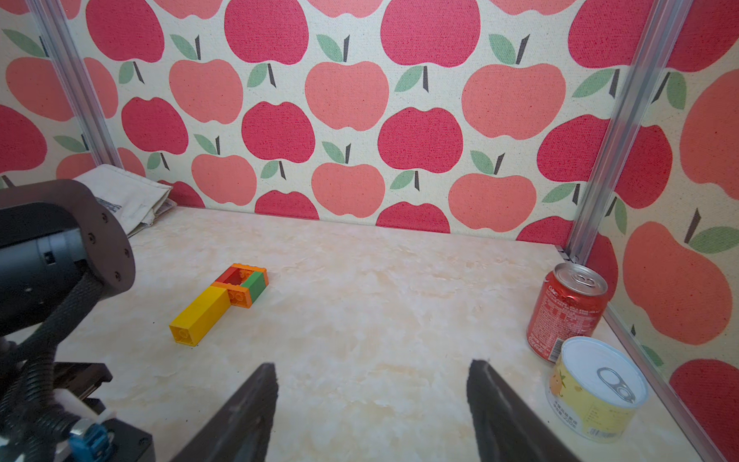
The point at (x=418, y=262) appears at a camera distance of 56.7 centimetres.
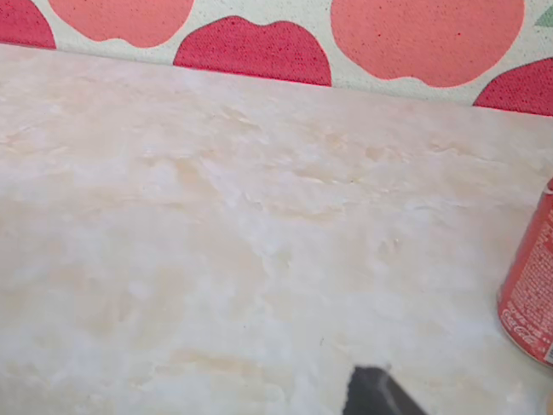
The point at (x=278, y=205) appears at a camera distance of 49.5 centimetres.
